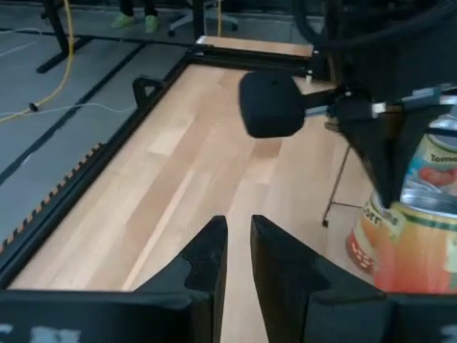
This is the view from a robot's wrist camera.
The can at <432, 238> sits 17.8cm from the gripper's fingertips.
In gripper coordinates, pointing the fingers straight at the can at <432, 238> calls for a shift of 14.3cm to the right and 5.9cm down.
